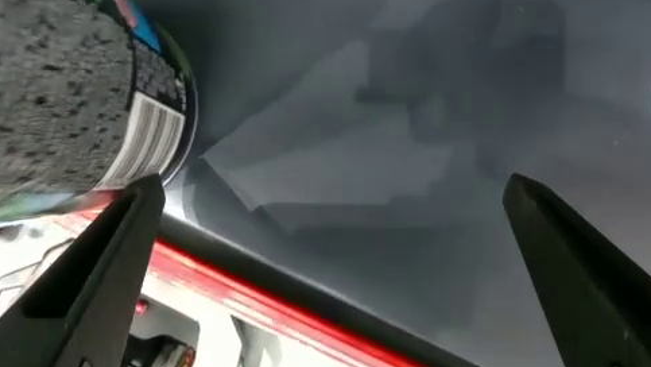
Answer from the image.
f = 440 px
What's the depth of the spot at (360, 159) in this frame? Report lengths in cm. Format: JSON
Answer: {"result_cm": 16}
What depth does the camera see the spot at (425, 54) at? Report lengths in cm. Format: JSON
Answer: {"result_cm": 16}
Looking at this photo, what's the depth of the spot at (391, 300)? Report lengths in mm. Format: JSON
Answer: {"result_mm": 154}
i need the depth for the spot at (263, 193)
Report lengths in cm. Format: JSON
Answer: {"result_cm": 15}
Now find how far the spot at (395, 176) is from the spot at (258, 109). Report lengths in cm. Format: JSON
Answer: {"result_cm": 5}
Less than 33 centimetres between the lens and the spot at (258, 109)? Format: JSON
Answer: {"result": true}
